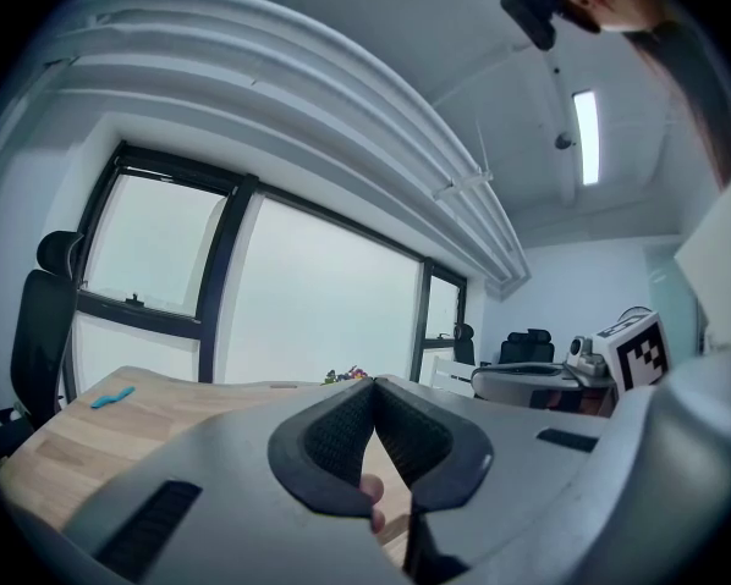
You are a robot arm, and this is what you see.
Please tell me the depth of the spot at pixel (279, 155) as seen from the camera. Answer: around 0.737 metres
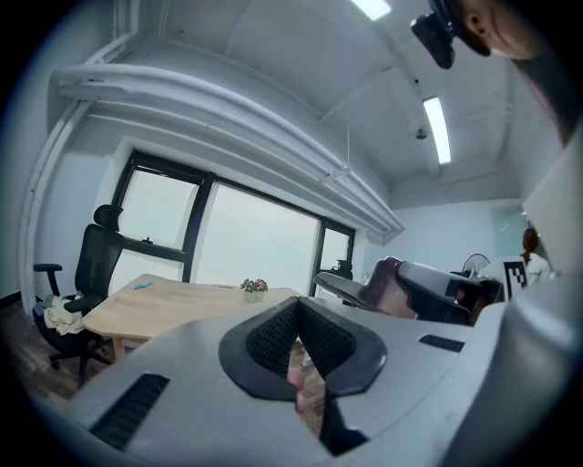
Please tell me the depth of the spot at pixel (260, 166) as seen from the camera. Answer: around 1.310 metres
